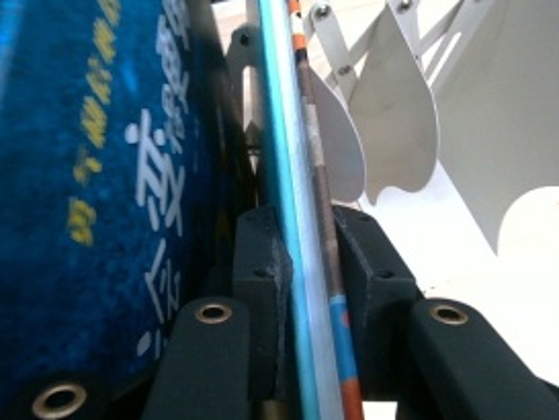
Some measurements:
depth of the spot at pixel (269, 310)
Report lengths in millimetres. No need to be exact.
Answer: 76 mm
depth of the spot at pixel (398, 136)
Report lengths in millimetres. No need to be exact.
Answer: 292 mm
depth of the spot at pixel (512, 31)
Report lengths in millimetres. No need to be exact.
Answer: 276 mm
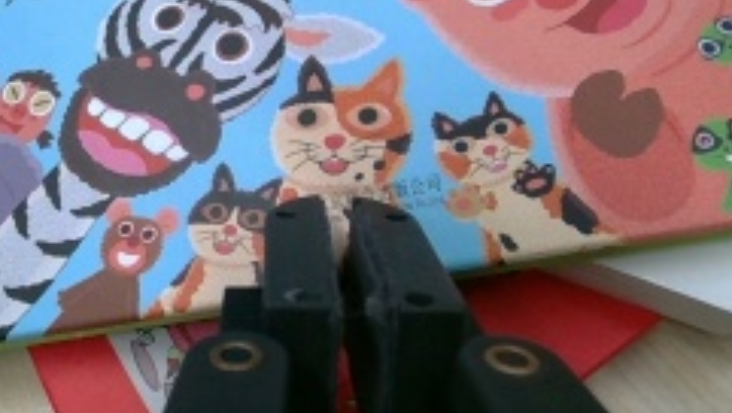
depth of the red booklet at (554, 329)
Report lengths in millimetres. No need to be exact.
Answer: 114 mm
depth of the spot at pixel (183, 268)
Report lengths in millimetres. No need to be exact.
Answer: 99 mm
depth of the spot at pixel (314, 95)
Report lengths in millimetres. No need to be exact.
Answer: 107 mm
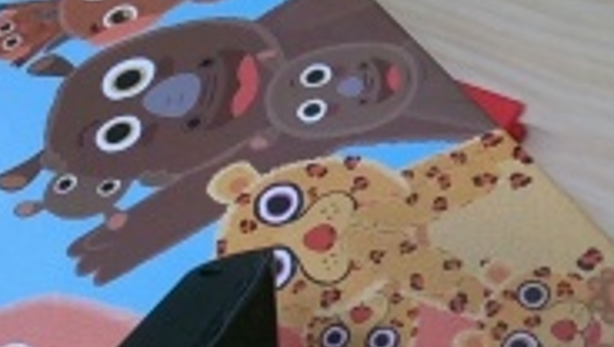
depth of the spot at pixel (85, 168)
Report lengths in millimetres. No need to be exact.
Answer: 163 mm
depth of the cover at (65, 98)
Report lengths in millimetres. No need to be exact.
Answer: 183 mm
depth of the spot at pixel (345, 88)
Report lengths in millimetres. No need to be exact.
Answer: 160 mm
